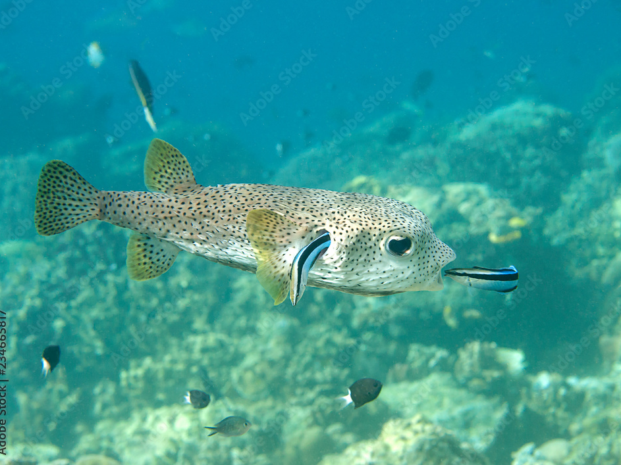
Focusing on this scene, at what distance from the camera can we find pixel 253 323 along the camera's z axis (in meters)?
9.25

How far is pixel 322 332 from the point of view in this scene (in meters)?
8.43

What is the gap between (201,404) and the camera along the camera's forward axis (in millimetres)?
5262

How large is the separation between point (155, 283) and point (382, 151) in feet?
40.3

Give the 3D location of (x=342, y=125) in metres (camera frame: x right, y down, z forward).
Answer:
(2.39, -7.88, 25.62)

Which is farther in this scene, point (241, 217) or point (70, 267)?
point (70, 267)

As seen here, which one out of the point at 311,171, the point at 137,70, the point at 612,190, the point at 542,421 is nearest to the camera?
the point at 137,70

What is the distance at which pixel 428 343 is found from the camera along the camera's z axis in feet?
27.9

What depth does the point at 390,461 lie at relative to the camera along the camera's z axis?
5.32 meters

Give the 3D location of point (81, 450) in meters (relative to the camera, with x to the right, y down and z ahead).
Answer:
(-5.54, 5.28, 8.51)

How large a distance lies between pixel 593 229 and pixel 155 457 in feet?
41.6

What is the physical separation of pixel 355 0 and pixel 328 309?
80.2 m

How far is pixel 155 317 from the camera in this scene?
30.9 feet

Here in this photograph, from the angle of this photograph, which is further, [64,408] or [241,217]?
[64,408]

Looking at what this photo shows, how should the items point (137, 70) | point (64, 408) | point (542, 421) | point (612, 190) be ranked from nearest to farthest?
point (137, 70) < point (542, 421) < point (64, 408) < point (612, 190)

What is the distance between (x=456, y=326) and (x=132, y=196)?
7846 mm

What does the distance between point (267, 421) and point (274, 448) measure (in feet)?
1.80

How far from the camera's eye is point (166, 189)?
9.07 feet

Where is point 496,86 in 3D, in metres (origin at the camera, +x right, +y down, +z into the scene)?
(17.93, -14.07, 33.15)

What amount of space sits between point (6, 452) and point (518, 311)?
12764 millimetres

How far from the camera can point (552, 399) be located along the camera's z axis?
24.4ft

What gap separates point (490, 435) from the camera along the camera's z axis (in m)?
6.99
